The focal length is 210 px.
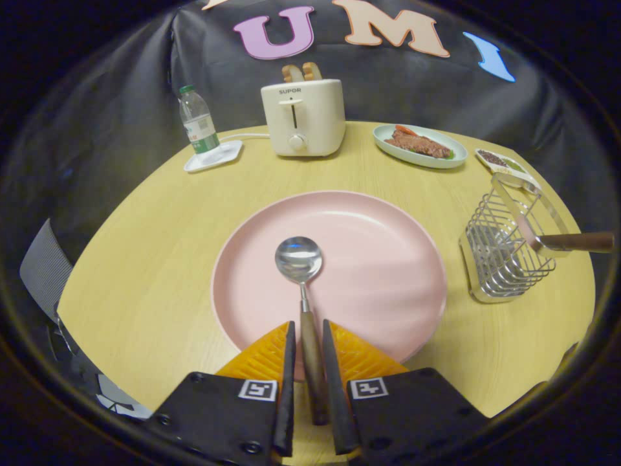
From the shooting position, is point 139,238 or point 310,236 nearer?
point 310,236

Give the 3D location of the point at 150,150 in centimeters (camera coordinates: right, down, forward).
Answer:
(-66.4, -40.4, 62.7)

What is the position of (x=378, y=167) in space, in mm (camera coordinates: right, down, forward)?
(115, -130, 335)

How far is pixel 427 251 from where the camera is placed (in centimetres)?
17.7

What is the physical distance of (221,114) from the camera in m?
0.666

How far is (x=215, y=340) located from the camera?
0.161m

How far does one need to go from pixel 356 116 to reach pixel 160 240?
702 mm

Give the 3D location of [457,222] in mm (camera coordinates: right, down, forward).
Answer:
(190, -17, 227)

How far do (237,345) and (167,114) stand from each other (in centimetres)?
98.6

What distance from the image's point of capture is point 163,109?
56.1 cm

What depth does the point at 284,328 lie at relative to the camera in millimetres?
131

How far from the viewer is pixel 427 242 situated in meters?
0.178

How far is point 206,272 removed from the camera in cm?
22.1

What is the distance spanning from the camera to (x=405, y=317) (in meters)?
0.149

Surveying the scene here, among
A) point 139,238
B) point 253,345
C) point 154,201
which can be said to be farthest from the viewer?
point 154,201

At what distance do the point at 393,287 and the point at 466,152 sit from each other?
365mm

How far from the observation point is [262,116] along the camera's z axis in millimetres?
660

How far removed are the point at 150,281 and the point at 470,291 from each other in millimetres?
383

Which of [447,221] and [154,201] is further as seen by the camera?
[154,201]

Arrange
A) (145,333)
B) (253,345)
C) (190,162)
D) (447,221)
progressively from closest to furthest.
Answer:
(253,345) → (145,333) → (447,221) → (190,162)

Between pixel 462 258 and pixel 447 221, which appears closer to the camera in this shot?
pixel 462 258

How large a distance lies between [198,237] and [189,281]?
0.078 metres
